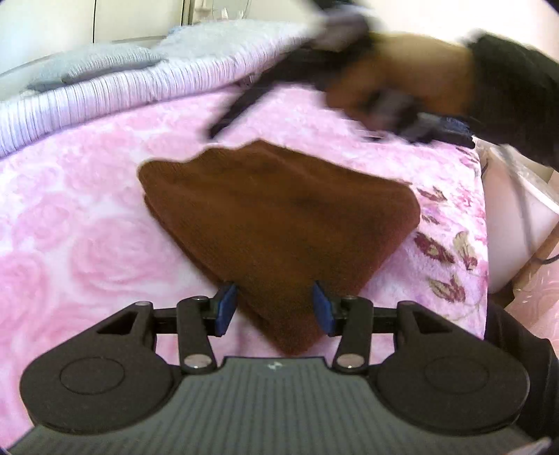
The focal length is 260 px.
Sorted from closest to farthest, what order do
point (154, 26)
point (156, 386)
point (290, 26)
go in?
1. point (156, 386)
2. point (290, 26)
3. point (154, 26)

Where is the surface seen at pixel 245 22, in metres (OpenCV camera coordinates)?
(-0.139, -0.961, 0.972)

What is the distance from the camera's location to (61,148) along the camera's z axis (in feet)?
1.299

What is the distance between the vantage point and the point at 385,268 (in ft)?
0.806

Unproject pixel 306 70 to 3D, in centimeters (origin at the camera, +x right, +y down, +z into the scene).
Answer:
(2.4, -11.4, 17.1)

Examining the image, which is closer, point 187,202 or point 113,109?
point 187,202

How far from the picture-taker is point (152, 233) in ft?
0.819

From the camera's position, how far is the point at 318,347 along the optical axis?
0.157 metres

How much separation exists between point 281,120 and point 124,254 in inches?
20.34

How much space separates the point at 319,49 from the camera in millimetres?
164

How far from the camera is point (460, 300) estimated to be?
0.212 meters

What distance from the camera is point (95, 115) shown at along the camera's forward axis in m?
0.524

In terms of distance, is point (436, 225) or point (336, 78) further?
point (436, 225)

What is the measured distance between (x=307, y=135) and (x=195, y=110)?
31.7 cm

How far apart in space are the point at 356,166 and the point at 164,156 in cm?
33.3

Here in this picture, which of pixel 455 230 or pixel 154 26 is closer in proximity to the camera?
pixel 455 230

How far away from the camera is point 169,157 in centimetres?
39.7

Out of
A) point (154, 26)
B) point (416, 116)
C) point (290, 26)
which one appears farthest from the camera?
point (154, 26)

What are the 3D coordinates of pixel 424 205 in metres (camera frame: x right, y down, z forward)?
(0.232, -0.023, 0.350)

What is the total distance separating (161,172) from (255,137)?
0.821ft

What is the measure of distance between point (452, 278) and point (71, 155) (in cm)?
64.9

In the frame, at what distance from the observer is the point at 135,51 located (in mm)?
635

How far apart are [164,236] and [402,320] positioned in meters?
0.233
